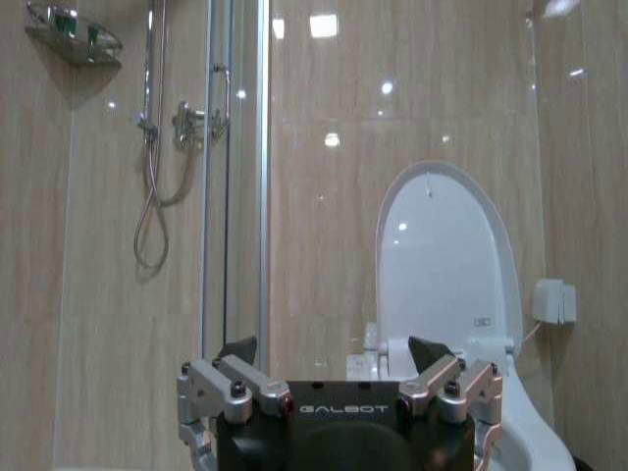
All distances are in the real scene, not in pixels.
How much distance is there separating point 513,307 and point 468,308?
0.375ft

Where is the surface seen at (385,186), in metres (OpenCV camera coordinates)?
(0.272, -0.159, 1.259)

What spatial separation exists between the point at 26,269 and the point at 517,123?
6.205ft

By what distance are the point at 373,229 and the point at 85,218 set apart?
3.866 ft

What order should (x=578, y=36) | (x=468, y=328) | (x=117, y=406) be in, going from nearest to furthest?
(x=468, y=328) < (x=578, y=36) < (x=117, y=406)

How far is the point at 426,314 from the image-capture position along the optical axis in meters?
0.93

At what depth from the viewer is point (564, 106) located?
1094 mm

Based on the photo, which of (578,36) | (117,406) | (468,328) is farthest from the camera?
(117,406)

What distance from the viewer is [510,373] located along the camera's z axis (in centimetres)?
84.1

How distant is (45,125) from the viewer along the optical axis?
122.8cm

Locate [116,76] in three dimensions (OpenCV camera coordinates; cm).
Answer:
(-85.8, -52.9, 136.2)

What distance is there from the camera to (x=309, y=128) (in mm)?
1300

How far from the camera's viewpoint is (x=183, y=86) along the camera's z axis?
1.34m

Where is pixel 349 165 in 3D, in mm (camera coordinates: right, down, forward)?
(135, -226, 1277)

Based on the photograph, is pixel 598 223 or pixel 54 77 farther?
pixel 54 77

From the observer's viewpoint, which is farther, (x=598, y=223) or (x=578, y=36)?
(x=578, y=36)

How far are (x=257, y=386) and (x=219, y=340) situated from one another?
0.76 m

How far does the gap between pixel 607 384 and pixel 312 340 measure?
35.74 inches

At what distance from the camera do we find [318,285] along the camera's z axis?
1241 millimetres

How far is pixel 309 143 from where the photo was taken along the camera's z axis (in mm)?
1294

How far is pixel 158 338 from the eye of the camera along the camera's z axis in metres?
1.25

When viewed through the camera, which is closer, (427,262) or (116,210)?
(427,262)

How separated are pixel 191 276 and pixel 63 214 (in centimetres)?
57.8
